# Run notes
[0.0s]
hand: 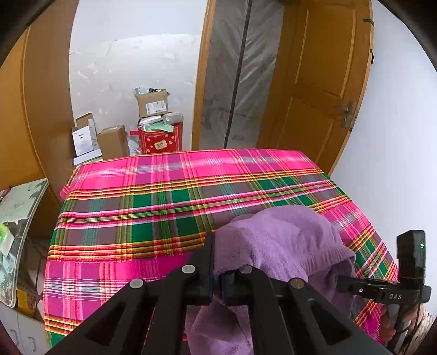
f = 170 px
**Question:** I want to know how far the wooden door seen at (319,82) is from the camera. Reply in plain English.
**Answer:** The camera is 32.9 inches from the wooden door seen at (319,82).

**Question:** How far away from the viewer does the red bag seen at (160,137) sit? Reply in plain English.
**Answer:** About 36.8 inches.

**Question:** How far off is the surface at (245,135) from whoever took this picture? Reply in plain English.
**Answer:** The camera is 71.1 inches from the surface at (245,135).

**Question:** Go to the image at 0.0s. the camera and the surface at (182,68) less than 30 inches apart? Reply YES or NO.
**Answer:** NO.

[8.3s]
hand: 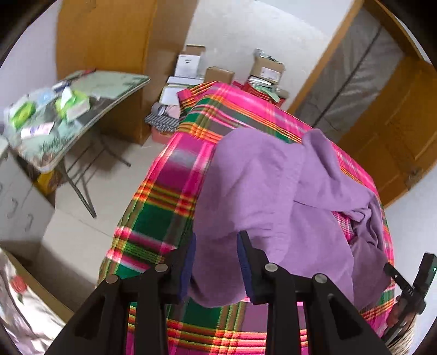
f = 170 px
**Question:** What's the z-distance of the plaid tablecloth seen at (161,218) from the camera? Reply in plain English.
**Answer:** I'd estimate 7.1 inches.

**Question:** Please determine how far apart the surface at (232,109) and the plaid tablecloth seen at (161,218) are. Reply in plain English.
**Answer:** approx 11.4 inches

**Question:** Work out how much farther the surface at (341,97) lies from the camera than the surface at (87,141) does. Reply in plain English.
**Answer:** Approximately 6.8 inches.

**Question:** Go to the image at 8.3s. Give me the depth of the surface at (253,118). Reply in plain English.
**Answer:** The surface at (253,118) sits about 13.9 inches away.

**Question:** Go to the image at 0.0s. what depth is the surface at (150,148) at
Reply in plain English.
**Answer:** 38.4 inches or so.

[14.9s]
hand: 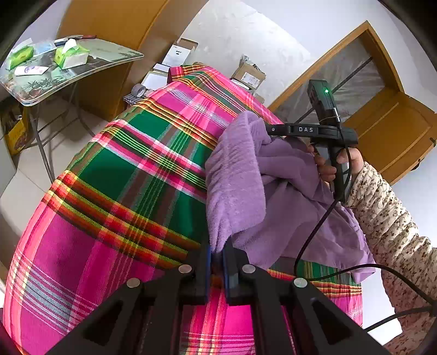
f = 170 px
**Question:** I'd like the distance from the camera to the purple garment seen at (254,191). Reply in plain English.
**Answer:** Its depth is about 4.9 inches.

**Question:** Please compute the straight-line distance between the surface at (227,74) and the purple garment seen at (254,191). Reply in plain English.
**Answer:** It comes to 52.6 inches.

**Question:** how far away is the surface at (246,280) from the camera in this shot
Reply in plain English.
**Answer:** Maybe 2.9 inches.

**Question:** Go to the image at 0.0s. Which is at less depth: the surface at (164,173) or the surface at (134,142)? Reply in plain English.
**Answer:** Should be the surface at (164,173).

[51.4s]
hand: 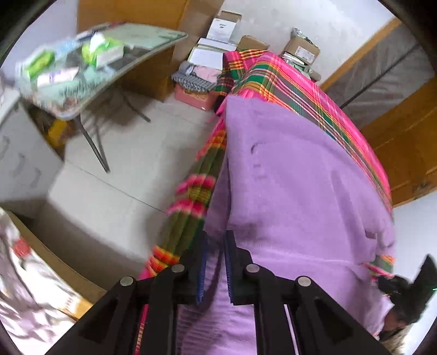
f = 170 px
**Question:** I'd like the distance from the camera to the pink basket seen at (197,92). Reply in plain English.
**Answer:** That's 37.1 inches.

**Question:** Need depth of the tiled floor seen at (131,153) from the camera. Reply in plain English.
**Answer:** Around 32.7 inches.

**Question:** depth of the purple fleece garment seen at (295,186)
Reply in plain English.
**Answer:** It's about 6.7 inches away.

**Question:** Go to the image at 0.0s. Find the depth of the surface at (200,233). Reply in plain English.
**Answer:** Around 10.7 inches.

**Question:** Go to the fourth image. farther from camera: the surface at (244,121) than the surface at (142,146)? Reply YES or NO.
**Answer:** NO.

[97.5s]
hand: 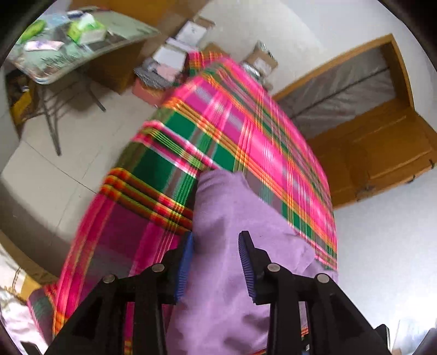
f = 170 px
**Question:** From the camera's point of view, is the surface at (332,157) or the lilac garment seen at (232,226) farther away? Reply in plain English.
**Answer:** The surface at (332,157) is the more distant one.

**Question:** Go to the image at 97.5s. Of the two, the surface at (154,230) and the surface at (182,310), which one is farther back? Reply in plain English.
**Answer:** The surface at (154,230), it's more distant.

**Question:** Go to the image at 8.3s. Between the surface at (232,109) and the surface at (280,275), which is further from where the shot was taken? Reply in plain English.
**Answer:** The surface at (232,109) is the farther one.

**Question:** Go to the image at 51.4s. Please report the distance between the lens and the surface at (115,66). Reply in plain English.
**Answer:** That's 12.0 inches.

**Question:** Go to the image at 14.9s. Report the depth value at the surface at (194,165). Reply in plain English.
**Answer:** Approximately 6.6 inches.

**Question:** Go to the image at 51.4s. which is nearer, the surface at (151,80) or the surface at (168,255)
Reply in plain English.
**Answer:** Looks like the surface at (168,255).

